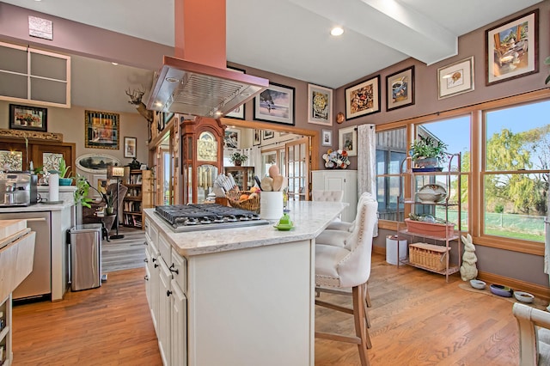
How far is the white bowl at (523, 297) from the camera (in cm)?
256.6
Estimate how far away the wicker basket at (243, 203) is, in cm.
192.5
